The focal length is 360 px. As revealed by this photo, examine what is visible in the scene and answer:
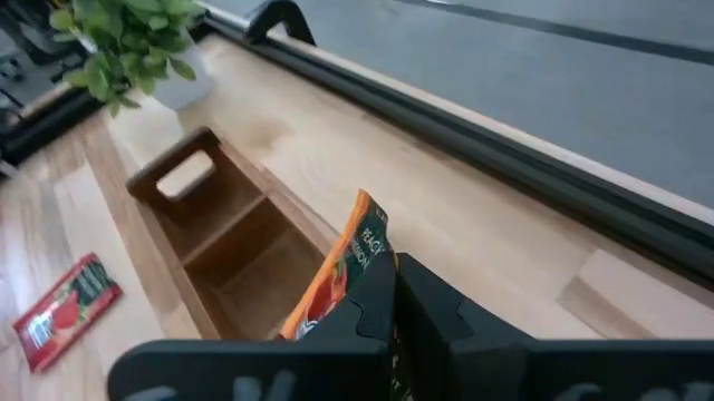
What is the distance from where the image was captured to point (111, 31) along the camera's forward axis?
1.034ft

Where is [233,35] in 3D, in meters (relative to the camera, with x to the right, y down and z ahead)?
(-0.164, -0.219, 0.469)

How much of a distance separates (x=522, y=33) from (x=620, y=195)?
1821 millimetres

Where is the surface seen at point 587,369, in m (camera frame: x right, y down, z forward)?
(0.023, 0.017, 0.036)

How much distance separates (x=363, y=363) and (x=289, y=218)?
17.3cm

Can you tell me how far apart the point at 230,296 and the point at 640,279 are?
0.233 metres

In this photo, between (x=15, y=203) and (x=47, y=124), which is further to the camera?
(x=47, y=124)

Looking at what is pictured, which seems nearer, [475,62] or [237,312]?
[237,312]

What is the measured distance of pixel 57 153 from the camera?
0.445 metres

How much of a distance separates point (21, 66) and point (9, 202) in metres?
3.337

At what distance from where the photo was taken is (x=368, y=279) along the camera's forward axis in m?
0.085

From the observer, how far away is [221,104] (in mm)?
399

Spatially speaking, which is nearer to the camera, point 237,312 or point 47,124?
point 237,312

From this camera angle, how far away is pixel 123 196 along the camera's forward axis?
349 mm

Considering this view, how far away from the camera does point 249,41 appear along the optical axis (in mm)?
414

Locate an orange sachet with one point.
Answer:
(341,277)

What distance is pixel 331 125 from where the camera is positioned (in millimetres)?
322

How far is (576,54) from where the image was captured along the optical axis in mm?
1526
